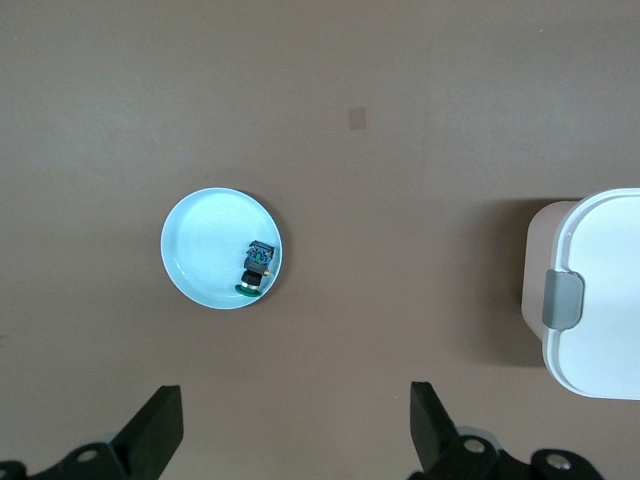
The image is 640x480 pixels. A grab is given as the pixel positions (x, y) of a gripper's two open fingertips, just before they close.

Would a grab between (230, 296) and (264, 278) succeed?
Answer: No

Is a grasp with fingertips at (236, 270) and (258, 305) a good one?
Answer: Yes

